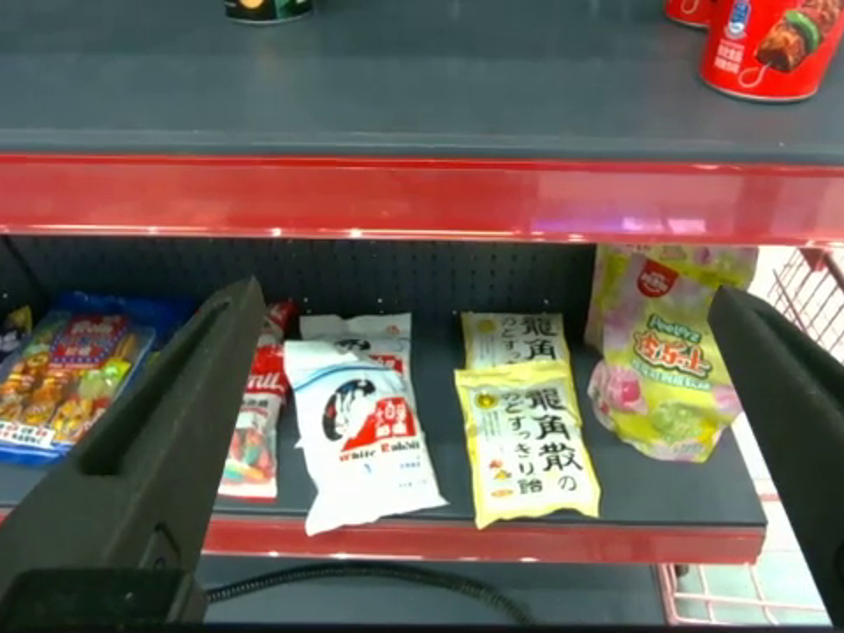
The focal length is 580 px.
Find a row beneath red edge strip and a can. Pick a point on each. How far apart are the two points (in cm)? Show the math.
Row beneath red edge strip: at (20, 194), depth ≈ 28.7 cm
Can: at (774, 37), depth ≈ 30.0 cm
Difference across the image ≈ 39.0 cm
Depth difference = 30.0 − 28.7 = 1.3 cm
Distance = √(difference across the image² + depth difference²) = √(39.0² + 1.3²) = 39.0 cm
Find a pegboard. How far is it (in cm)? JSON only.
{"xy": [349, 278], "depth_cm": 70.1}
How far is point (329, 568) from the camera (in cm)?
87.9
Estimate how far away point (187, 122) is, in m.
0.296
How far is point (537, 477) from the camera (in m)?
0.570
